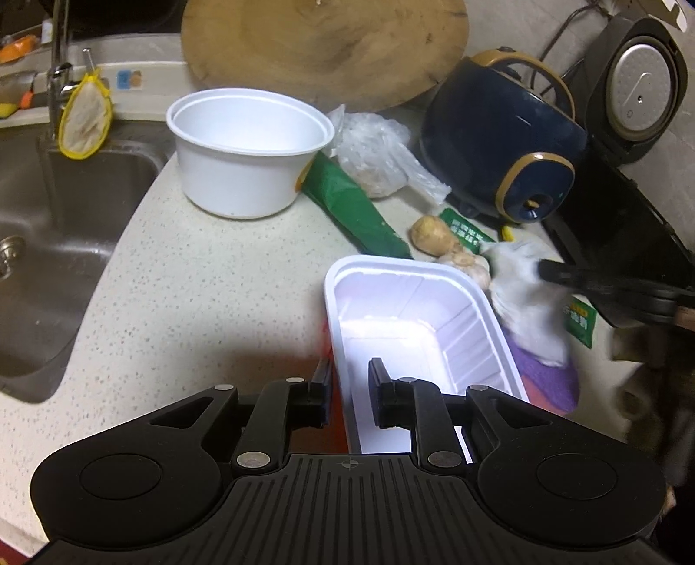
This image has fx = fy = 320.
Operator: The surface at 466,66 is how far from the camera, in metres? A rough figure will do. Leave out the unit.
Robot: 0.30
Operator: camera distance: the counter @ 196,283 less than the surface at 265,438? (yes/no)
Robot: No.
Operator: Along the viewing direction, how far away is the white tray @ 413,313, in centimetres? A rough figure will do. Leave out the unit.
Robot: 23
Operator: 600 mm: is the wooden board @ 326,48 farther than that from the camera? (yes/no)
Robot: No.
